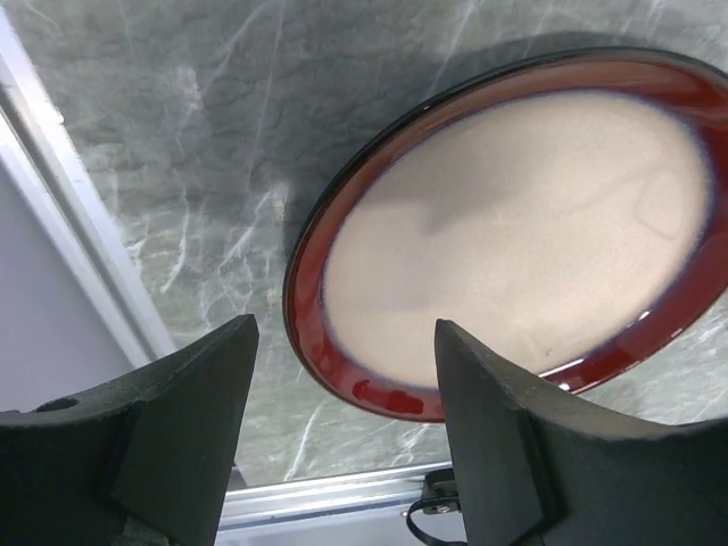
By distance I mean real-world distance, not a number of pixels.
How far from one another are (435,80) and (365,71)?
24mm

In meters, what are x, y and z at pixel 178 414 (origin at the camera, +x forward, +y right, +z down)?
(0.088, -0.037, 0.028)

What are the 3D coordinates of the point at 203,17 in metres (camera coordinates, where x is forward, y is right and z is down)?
(0.127, -0.046, -0.075)

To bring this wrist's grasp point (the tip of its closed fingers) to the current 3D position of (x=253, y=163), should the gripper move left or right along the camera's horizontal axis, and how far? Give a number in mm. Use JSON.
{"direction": "left", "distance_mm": 33}

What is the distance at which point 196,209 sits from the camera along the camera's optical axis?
16.9cm

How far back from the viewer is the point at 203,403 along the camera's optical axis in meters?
0.101

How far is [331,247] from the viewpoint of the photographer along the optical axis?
0.180 m

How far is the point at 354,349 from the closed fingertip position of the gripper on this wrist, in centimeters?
7.8

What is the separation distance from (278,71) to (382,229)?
0.233 ft

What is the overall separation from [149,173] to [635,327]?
251 mm

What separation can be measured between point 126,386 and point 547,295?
192 millimetres

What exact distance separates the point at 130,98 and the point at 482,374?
0.437ft

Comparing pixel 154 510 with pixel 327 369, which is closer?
pixel 154 510

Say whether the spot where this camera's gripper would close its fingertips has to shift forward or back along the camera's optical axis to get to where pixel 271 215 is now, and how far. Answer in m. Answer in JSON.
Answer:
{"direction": "forward", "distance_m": 0.026}

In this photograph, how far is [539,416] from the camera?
0.070 meters

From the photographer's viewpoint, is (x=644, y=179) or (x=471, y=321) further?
(x=471, y=321)

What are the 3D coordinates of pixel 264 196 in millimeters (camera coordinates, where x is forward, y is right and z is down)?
(169, -37, -30)

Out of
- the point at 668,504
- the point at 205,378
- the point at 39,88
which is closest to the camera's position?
the point at 668,504

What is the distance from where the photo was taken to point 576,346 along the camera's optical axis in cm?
25.3

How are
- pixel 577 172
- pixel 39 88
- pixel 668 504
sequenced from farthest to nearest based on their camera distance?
pixel 577 172, pixel 39 88, pixel 668 504

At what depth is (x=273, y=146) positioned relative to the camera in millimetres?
156

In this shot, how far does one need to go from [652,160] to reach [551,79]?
2.56 inches

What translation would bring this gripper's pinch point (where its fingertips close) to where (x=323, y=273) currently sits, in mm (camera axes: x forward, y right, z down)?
(39, -11, -19)

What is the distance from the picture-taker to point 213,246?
7.16 inches

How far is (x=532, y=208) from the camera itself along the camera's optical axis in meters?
0.183

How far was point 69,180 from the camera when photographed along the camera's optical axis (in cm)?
15.6

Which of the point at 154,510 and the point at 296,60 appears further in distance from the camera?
the point at 296,60
